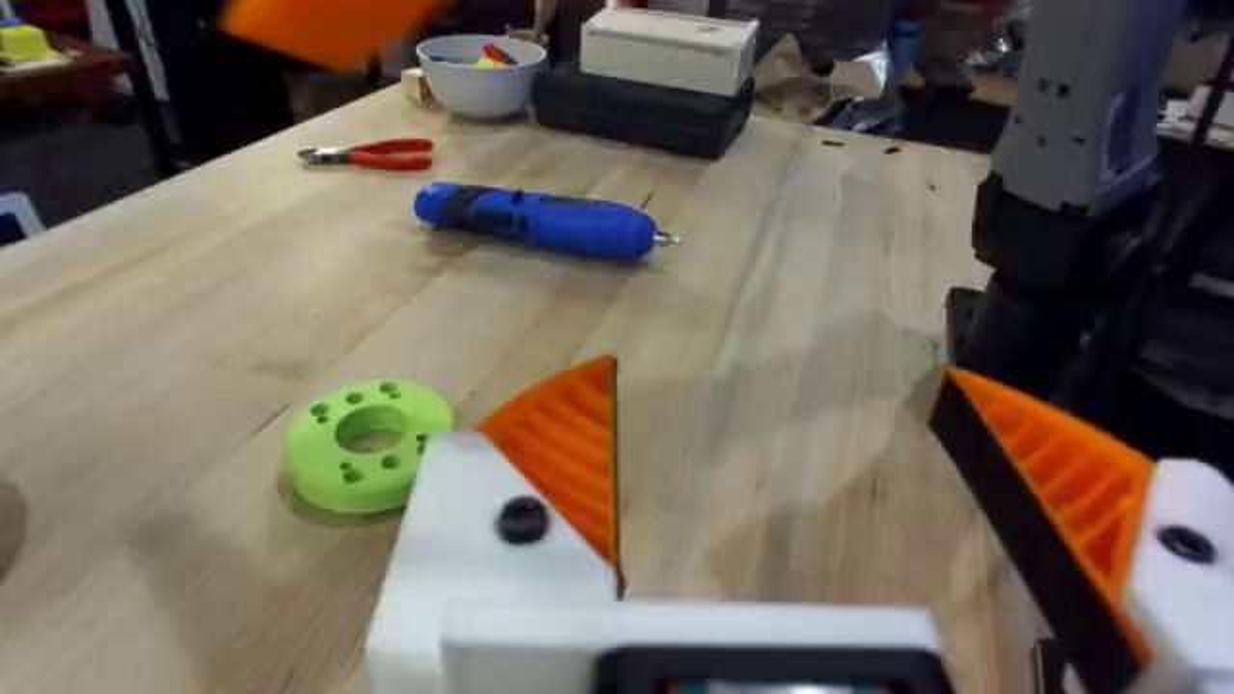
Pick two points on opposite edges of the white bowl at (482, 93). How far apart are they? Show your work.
Real size ~ 12.1 cm
Edge pixels: (427, 77), (533, 77)
Size in pixels = 533 - 427 = 106 px
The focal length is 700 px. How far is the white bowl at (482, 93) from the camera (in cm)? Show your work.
Depth = focal length * real size / size in pixels = 700 * 12.1 / 106 = 79.9 cm
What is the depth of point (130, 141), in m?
2.94
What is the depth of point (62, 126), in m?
3.04
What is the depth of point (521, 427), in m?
0.16
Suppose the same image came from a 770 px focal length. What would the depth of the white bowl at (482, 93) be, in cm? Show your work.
Depth = focal length * real size / size in pixels = 770 * 12.1 / 106 = 87.9 cm
